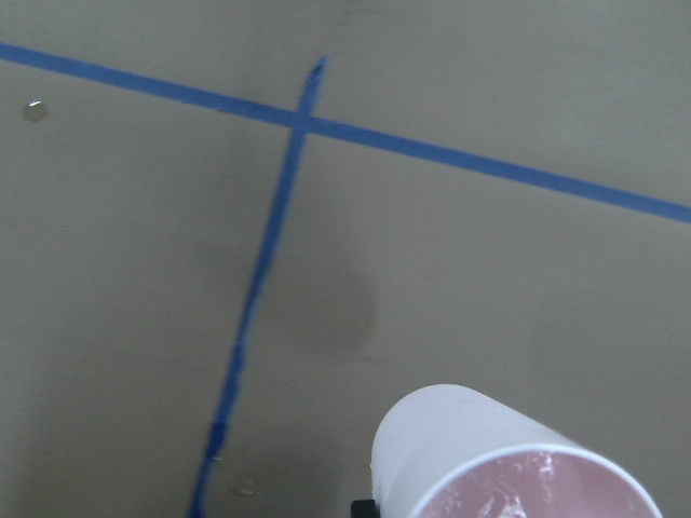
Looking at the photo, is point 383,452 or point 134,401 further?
point 134,401

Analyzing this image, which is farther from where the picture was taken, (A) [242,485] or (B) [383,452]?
(A) [242,485]

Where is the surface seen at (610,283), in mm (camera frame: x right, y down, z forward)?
(161, 13, 306)

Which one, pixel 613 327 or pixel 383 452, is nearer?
pixel 383 452

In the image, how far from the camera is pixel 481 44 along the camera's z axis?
12.13 inches

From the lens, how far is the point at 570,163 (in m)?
0.308

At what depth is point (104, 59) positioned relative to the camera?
30.0cm

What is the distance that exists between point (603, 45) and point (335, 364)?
0.256 metres

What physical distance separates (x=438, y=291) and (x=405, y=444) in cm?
13.9

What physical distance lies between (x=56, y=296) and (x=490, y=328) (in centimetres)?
25.8

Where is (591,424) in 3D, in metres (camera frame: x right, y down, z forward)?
(0.148, 0.098, 0.303)

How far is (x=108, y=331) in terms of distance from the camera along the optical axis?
0.295m

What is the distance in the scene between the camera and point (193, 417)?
0.970 feet

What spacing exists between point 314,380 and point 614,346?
0.601 ft

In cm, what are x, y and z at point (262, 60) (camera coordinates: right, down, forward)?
(-5.0, -12.2, 30.3)

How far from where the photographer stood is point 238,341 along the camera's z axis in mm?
298

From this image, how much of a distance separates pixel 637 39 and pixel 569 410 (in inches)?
9.19

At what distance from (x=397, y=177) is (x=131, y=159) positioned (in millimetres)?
160

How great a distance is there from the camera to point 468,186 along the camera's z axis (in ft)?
1.001

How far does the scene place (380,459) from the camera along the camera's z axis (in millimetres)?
182

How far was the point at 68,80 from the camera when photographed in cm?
29.9
